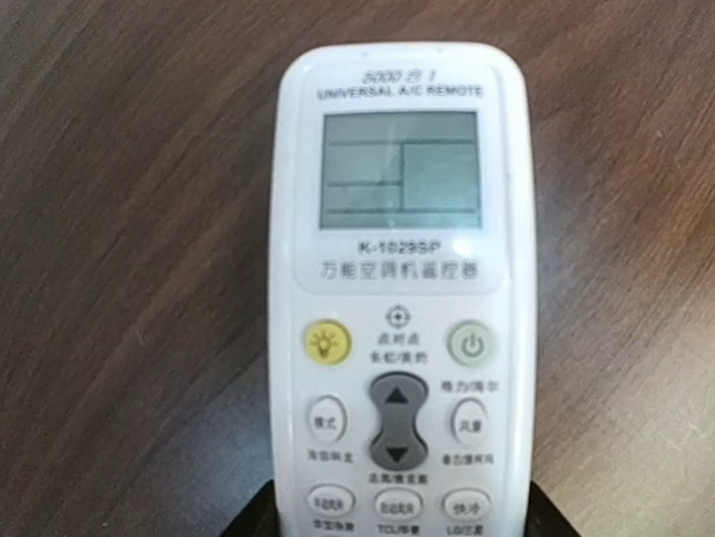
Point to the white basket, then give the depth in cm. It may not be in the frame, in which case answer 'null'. null
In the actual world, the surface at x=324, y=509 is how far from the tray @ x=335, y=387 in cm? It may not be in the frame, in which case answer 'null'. null
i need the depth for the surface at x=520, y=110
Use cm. 7.7 cm
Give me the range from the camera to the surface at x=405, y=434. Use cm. 7.4 cm
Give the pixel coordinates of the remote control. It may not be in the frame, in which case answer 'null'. x=404, y=313
